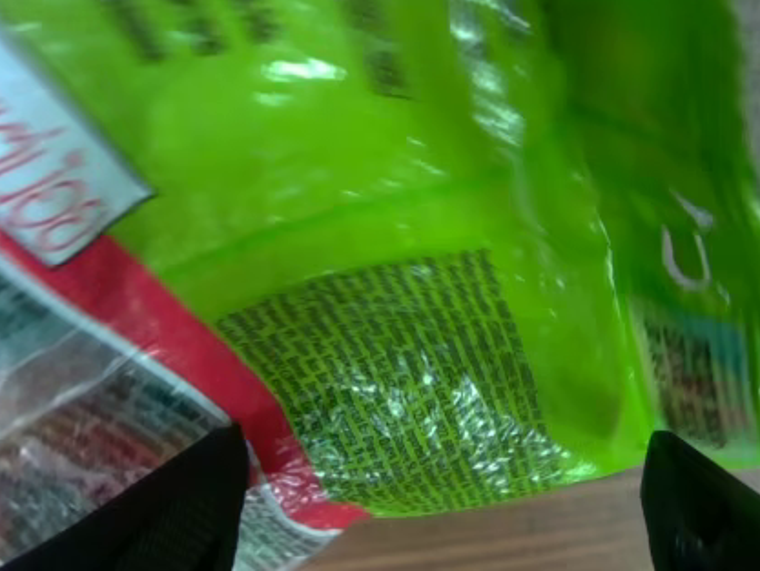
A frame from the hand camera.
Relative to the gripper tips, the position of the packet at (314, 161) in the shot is higher.
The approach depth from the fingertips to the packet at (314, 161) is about 0.6 cm.
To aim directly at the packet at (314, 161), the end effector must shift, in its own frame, up.
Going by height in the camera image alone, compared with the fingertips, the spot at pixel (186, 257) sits higher.
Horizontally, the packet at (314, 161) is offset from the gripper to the left.
